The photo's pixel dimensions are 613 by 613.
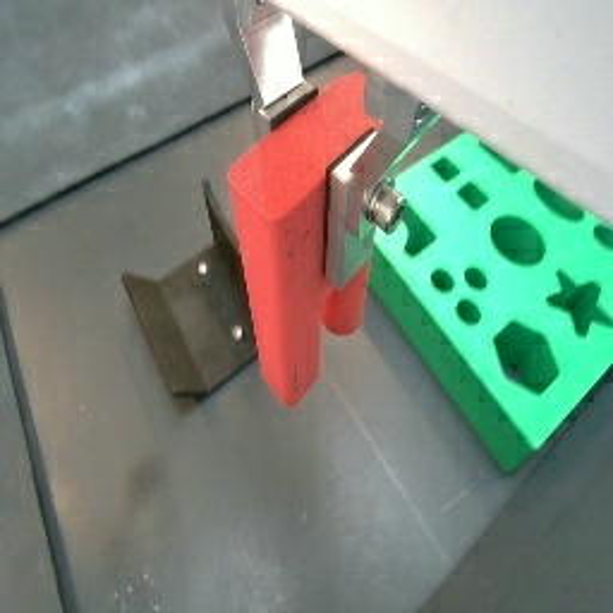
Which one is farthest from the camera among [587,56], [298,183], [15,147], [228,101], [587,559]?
[228,101]

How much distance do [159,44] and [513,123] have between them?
54.7 centimetres

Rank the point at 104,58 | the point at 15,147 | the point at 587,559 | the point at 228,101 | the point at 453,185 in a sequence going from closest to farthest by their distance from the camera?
1. the point at 587,559
2. the point at 453,185
3. the point at 15,147
4. the point at 104,58
5. the point at 228,101

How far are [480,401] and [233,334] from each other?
22.6cm

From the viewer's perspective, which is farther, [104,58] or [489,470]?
[104,58]

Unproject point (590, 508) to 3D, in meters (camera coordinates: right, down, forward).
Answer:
(0.206, 0.108, 0.263)

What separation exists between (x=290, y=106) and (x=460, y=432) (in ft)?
0.942

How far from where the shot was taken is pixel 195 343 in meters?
0.367

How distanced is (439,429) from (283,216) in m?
0.279

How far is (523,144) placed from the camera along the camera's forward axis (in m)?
0.062

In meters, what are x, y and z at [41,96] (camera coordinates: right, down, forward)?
(-0.313, -0.191, 0.450)

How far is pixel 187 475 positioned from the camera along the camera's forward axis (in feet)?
1.044

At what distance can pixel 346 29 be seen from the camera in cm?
7.8

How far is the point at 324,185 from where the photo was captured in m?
0.120

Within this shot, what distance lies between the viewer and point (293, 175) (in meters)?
0.118

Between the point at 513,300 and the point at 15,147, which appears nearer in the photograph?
the point at 513,300

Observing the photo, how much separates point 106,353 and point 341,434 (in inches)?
9.37

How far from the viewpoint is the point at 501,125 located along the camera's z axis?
0.205ft

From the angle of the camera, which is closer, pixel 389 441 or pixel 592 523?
pixel 592 523

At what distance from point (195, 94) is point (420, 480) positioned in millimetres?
463

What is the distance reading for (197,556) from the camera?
11.46 inches

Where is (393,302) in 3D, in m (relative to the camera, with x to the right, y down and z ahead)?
(0.095, -0.003, 0.375)

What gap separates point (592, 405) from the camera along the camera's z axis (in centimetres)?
33.1
